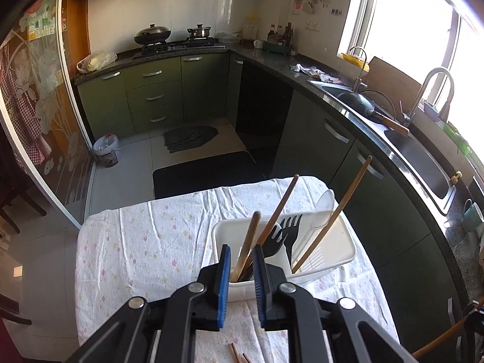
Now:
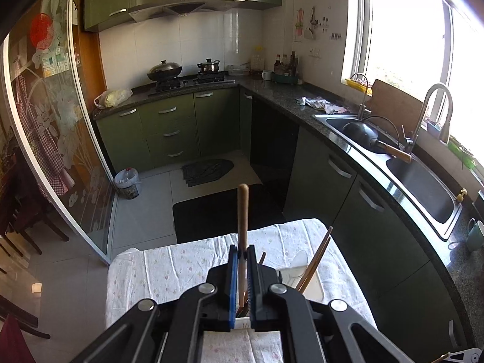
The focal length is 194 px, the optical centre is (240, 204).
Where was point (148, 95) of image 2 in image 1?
[133, 58]
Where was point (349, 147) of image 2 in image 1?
[347, 112]
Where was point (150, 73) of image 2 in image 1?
[137, 36]
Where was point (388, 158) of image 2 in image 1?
[385, 129]
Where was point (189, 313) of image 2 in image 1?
on the gripper
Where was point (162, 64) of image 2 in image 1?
[150, 27]
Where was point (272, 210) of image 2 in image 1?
[257, 178]
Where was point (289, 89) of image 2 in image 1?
[281, 58]
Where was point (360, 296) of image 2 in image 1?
[368, 263]
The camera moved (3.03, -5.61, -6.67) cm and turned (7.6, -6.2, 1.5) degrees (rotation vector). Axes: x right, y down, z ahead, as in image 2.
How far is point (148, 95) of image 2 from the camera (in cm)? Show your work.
Same point in image 1: (133, 58)
Lens distortion: too large to triangulate
Estimated depth ≈ 130.4 cm
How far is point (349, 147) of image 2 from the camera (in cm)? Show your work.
Same point in image 1: (347, 112)
Lens distortion: too large to triangulate
Estimated depth ≈ 65.0 cm
